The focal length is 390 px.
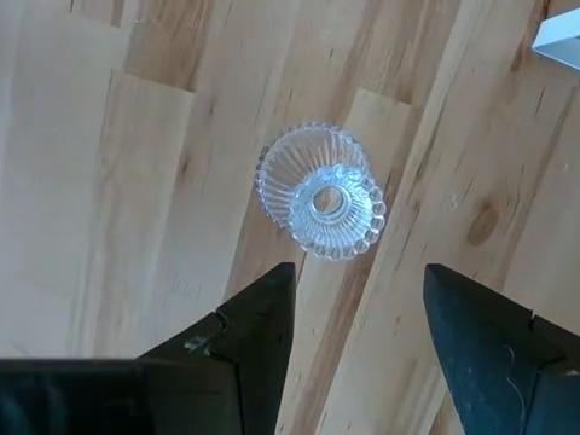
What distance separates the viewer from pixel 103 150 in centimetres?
23.0

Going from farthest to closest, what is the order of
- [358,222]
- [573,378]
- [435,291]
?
1. [358,222]
2. [435,291]
3. [573,378]

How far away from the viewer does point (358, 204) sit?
6.14 inches

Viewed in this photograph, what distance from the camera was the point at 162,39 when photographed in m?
0.218

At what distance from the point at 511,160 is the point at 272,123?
0.156 meters

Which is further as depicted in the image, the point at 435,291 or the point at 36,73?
the point at 36,73

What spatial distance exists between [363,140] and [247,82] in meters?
0.075

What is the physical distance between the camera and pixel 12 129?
0.740 feet

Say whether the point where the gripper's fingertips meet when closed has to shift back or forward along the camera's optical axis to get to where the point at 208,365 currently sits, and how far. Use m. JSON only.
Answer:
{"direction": "back", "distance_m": 0.049}

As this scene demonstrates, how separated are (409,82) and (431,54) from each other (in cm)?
2.1

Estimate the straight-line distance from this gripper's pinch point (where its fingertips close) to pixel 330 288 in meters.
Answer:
0.152

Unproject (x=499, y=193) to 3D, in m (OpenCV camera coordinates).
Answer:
(0.139, -0.016, 0.247)

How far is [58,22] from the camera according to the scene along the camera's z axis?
214 mm

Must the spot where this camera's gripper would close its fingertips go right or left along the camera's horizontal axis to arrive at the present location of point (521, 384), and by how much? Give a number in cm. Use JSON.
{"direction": "right", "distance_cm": 1.7}

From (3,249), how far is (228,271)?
129mm

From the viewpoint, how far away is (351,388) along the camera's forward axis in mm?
277

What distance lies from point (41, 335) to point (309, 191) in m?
0.206

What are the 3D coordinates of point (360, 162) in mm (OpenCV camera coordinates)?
(44, -34, 238)

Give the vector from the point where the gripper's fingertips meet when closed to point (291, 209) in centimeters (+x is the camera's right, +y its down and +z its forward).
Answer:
(-1.9, -2.3, 4.8)

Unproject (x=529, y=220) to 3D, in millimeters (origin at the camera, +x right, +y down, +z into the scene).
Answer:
(164, 2, 253)

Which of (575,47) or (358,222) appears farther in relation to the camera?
(575,47)

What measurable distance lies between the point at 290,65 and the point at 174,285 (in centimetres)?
15.0

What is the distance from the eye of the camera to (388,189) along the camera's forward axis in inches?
9.59

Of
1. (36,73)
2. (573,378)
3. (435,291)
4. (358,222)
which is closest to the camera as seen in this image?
(573,378)

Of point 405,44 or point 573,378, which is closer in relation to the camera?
point 573,378

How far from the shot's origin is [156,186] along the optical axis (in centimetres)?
23.6

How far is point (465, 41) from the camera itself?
224 mm
